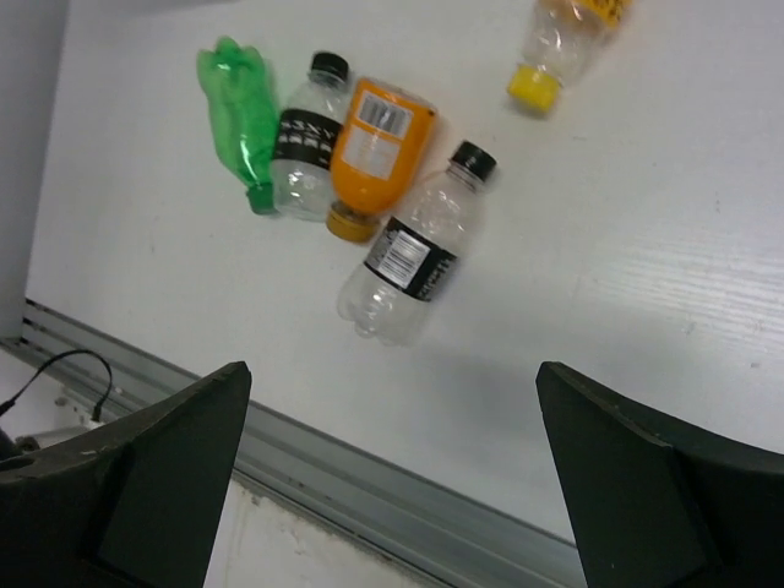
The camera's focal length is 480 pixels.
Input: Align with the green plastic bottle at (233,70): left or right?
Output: Left!
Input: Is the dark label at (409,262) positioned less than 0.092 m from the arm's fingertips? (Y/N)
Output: N.
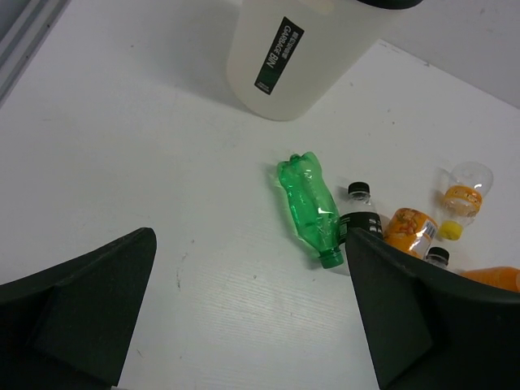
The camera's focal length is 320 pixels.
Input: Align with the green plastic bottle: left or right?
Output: Right!
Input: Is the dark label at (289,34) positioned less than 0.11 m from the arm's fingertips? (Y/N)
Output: N.
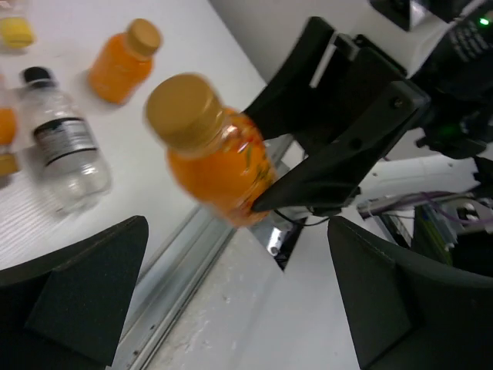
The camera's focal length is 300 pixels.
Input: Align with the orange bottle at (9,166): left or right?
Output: Left!
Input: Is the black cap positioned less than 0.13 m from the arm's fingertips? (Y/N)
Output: N.
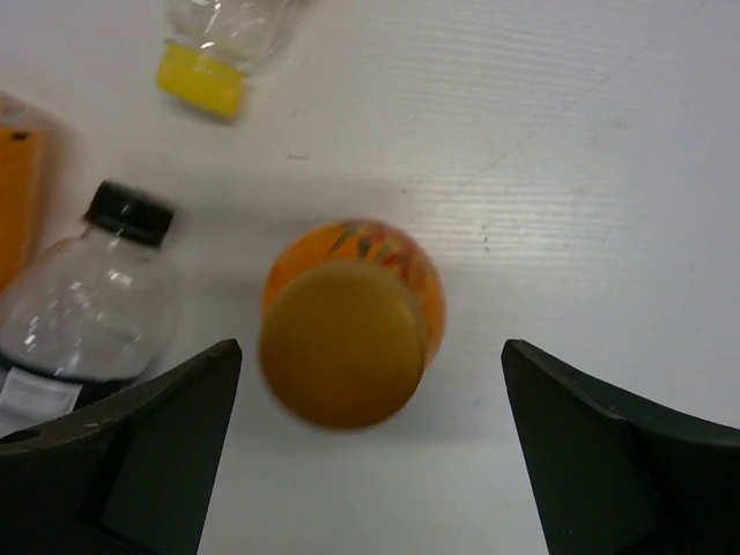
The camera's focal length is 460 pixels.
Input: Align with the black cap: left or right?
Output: Left!
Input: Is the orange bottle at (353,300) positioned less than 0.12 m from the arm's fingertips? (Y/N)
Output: Y.
